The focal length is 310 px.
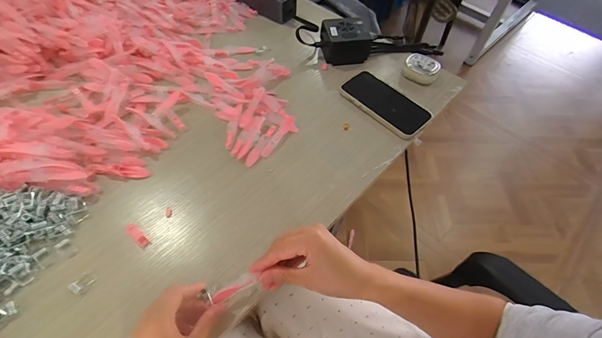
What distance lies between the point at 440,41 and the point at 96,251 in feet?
6.937

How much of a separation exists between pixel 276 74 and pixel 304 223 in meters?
0.266

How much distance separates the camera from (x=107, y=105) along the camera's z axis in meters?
0.459

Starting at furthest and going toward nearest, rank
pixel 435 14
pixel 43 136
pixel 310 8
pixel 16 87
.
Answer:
pixel 435 14 → pixel 310 8 → pixel 16 87 → pixel 43 136

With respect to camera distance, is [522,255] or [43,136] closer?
[43,136]

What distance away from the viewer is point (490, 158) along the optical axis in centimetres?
146.9

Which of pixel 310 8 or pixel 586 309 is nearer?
pixel 310 8

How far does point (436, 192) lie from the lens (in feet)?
4.249

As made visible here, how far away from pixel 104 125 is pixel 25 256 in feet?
0.635

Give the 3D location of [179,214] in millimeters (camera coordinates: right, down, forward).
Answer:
(-152, 58, 394)

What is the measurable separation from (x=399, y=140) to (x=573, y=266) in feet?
4.271

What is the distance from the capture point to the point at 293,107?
19.45 inches

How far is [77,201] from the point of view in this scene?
0.383 metres

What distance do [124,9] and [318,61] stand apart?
37.2cm

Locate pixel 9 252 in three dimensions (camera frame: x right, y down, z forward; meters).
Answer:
(-0.317, 0.091, 0.342)

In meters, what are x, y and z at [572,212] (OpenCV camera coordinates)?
(1.173, 0.190, 1.362)

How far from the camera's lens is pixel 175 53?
527 mm

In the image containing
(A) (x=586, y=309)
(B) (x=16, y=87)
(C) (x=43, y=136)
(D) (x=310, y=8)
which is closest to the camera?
(C) (x=43, y=136)

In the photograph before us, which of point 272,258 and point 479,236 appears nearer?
point 272,258

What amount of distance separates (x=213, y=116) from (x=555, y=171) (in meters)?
1.646

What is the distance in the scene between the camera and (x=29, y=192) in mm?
375

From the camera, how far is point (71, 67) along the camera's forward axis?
509mm

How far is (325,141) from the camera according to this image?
0.469 m
